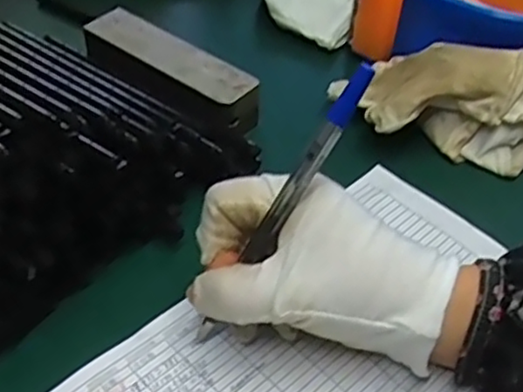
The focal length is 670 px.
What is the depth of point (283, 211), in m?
0.27
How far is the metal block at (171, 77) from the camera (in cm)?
41.1
